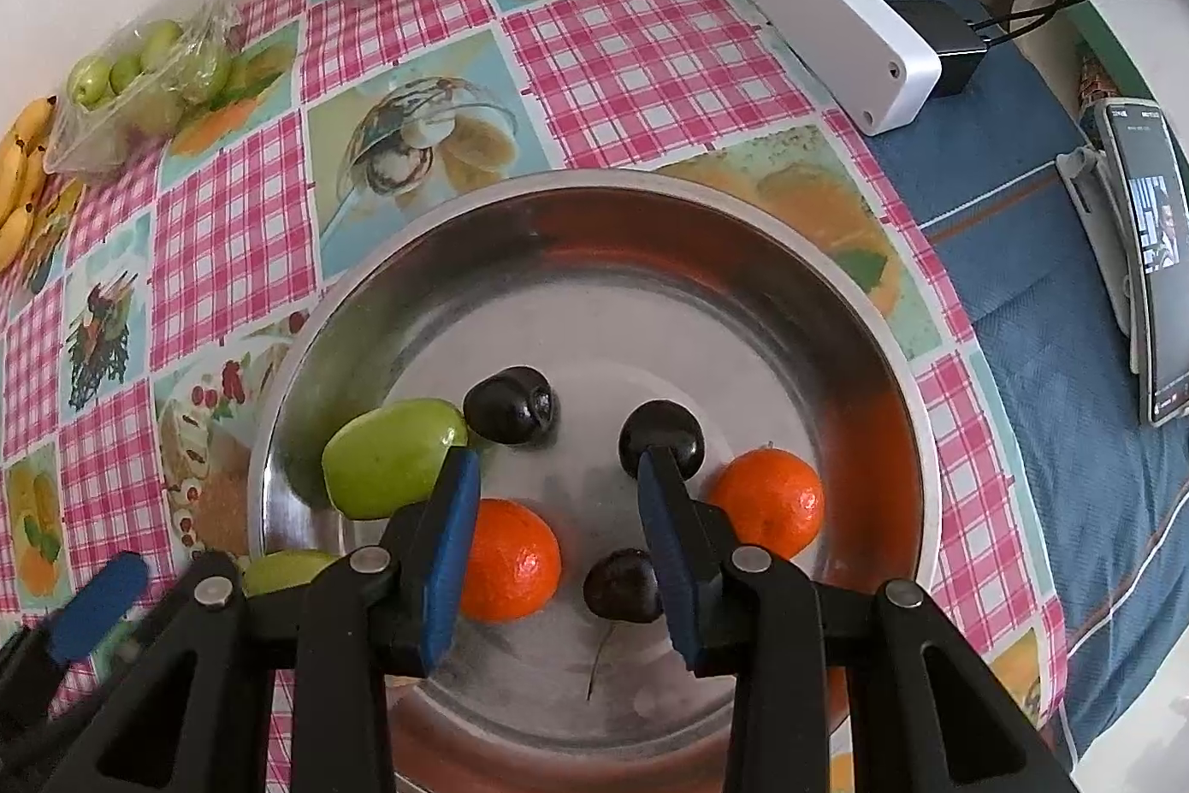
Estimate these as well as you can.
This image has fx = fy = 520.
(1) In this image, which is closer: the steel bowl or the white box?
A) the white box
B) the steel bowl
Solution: B
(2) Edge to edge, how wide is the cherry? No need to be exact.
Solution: 3 centimeters
